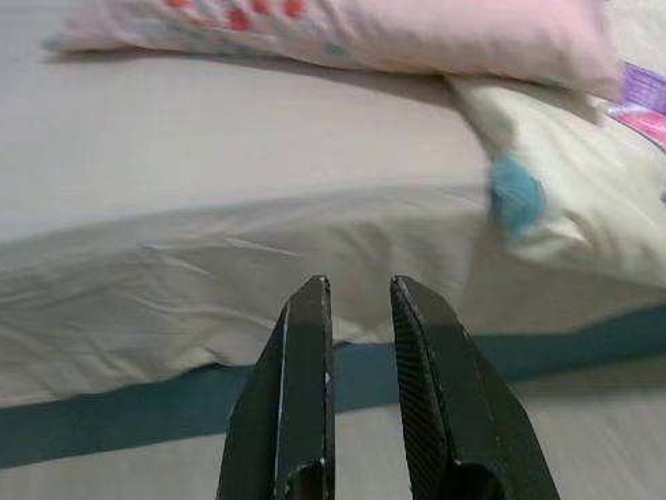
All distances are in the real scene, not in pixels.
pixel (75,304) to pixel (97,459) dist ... 368 mm
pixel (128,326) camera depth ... 626 mm
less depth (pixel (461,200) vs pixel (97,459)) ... pixel (461,200)
